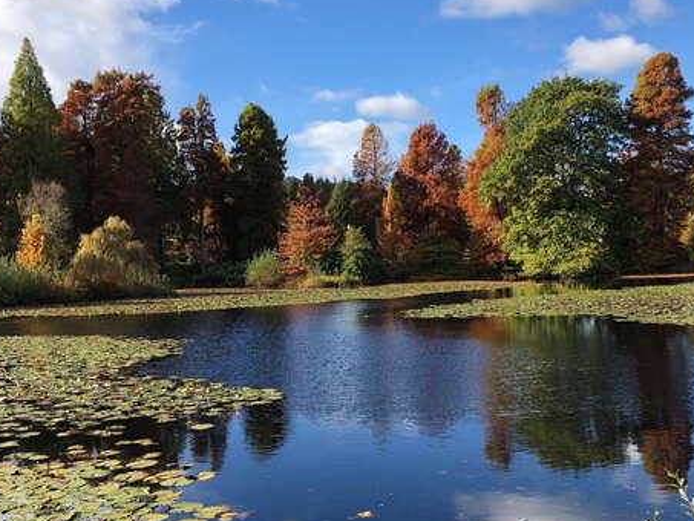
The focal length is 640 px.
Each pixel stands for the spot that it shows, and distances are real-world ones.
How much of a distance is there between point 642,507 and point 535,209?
3047 centimetres

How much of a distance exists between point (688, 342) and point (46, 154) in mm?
34439

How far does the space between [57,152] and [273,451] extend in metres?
34.9

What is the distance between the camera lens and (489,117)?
4323 cm

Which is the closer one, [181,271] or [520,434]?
[520,434]

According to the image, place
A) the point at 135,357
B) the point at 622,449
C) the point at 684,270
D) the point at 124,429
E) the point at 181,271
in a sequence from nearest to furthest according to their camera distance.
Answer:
the point at 622,449, the point at 124,429, the point at 135,357, the point at 684,270, the point at 181,271

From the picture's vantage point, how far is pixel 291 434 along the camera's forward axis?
7589 millimetres

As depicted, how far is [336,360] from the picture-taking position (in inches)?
489

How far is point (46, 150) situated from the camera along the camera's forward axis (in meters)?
36.5

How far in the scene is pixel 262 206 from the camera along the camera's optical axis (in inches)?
1728

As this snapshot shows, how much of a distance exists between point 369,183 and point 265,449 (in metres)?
42.4

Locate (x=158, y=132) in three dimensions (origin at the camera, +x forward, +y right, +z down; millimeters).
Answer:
(43809, -12743, -8627)

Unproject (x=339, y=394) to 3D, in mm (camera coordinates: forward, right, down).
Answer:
(9615, -115, 2043)

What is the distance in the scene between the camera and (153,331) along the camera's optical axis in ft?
57.0

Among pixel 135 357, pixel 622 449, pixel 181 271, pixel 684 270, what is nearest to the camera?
pixel 622 449

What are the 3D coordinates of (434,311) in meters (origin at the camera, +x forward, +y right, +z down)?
(20.93, 2.89, 1.70)

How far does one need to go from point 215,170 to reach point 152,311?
72.1 ft

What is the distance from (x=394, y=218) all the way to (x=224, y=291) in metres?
13.7

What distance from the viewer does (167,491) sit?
5609mm

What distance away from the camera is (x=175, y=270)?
41.9 m

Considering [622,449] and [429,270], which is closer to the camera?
[622,449]

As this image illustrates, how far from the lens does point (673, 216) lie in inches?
1385

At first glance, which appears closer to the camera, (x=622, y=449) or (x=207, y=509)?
(x=207, y=509)
